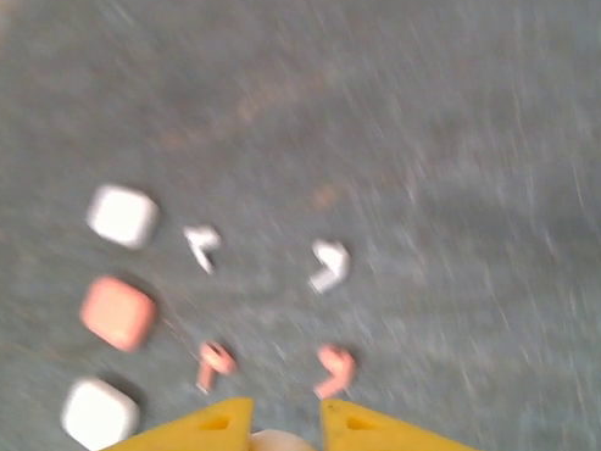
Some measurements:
distance camera the point at (427, 183)
[cm] Return JSON. -> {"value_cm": 30.7}
distance camera the point at (252, 35)
[cm] Return JSON. -> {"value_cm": 42.2}
distance camera the point at (37, 326)
[cm] Return JSON. -> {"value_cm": 41.7}
distance camera the point at (74, 298)
[cm] Return JSON. -> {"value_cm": 40.8}
distance camera the point at (538, 304)
[cm] Return JSON. -> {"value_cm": 25.7}
distance camera the point at (193, 160)
[cm] Return JSON. -> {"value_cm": 40.2}
Camera distance of the point at (198, 0), in cm? Return JSON. -> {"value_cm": 47.3}
